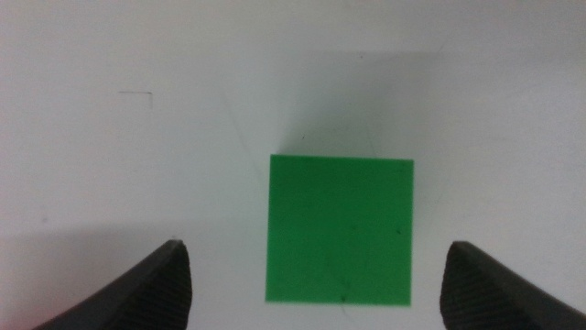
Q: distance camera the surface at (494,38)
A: Roughly 18.9 centimetres
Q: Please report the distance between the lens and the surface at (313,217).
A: Roughly 14.1 centimetres
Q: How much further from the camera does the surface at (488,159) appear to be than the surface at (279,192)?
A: Roughly 4.7 centimetres
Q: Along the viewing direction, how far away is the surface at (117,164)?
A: Roughly 18.3 centimetres
